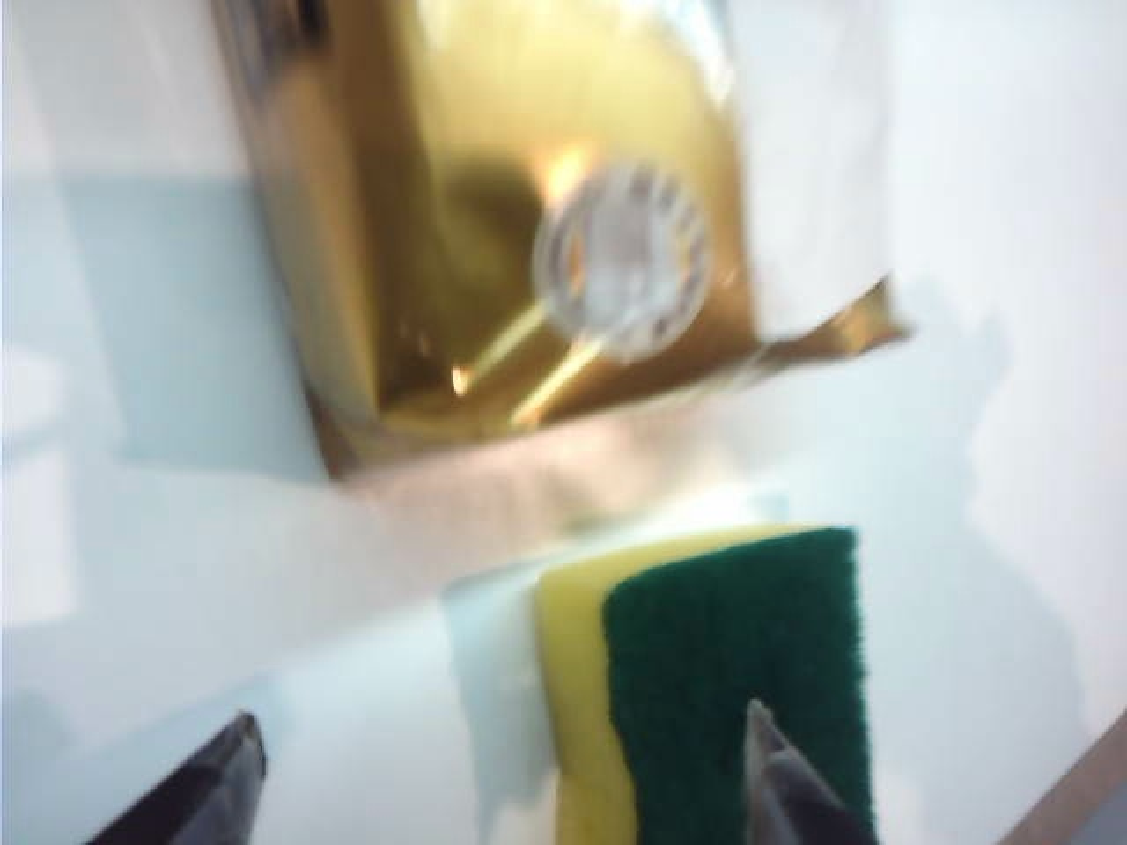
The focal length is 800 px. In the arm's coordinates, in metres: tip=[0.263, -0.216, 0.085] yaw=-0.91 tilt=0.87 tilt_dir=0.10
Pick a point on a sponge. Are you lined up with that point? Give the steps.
Sponge: at (662, 634)
Where the gripper would land, going straight down: (347, 687)
Error right in the image ≈ 0.051 m
Error up in the image ≈ 0.011 m
Image right, in the arm's axes = (cos(yaw), sin(yaw)) = (cos(-0.91), sin(-0.91)) = (0.614, -0.790)
Image up, in the arm's axes = (-sin(yaw), cos(yaw)) = (0.790, 0.614)
Move = error right * image right + error up * image up = 0.051 * (0.614, -0.790) + 0.011 * (0.790, 0.614) = (0.040, -0.034) m
New position = tip + move = (0.263, -0.216) + (0.040, -0.034) = (0.303, -0.250) m
Length of the move = sqrt(0.040^2 + (-0.034)^2) = 0.052 m
Lined up (within 0.02 m)? 0.052 >= 0.02, so no
